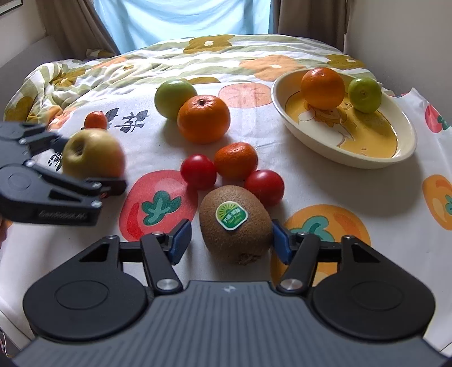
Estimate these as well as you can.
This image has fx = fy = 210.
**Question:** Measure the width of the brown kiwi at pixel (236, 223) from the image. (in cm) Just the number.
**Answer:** 4.2

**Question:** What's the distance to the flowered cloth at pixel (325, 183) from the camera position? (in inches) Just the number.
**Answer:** 7.5

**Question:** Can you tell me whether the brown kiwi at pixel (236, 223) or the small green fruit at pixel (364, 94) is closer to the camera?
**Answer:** brown kiwi

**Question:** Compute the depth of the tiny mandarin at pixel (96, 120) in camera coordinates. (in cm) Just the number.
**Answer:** 25.1

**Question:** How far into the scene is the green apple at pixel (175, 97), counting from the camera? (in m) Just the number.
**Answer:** 0.237

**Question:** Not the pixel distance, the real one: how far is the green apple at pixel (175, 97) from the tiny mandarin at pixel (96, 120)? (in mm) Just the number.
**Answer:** 126

